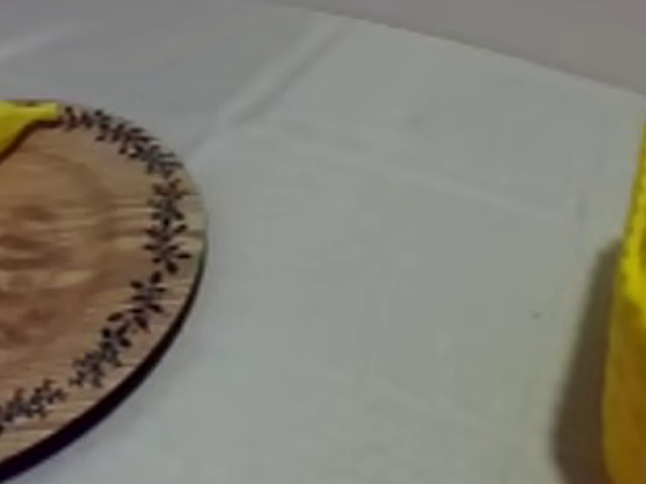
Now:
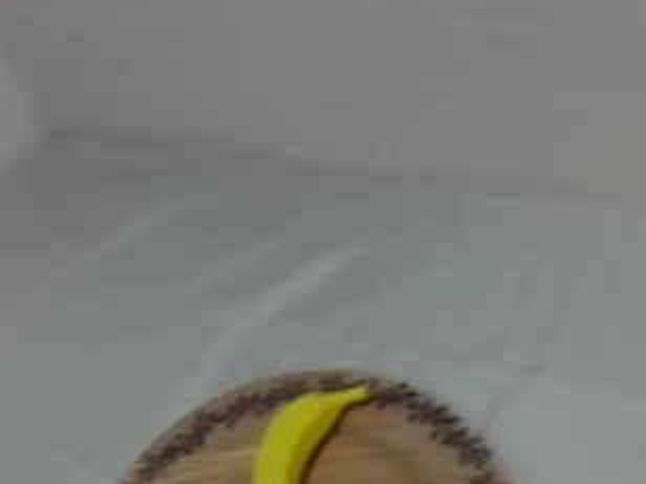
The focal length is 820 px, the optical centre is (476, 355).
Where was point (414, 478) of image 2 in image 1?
[90, 187]
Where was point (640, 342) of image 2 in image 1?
[364, 108]
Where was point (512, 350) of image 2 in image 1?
[223, 102]
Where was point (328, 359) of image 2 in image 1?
[24, 94]
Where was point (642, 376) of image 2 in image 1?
[363, 132]
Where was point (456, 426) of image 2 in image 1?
[148, 143]
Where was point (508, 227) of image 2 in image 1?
[240, 21]
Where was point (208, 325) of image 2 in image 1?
out of view
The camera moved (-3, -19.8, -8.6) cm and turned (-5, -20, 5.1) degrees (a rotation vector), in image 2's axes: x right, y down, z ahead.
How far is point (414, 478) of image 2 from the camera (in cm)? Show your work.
Match in image 1: (90, 187)
Lens distortion: too large to triangulate
Depth ≈ 53.4 cm
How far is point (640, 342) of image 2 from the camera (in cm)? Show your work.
Match in image 1: (364, 108)
Lens distortion: too large to triangulate
Depth ≈ 58.4 cm
